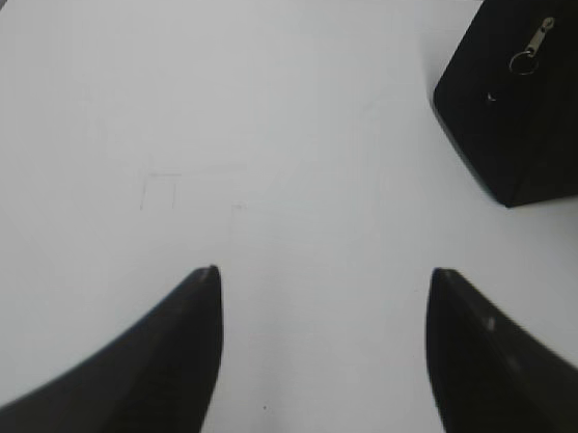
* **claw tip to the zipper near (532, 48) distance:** 0.34 meters
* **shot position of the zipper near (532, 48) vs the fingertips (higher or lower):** higher
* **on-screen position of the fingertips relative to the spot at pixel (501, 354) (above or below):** above
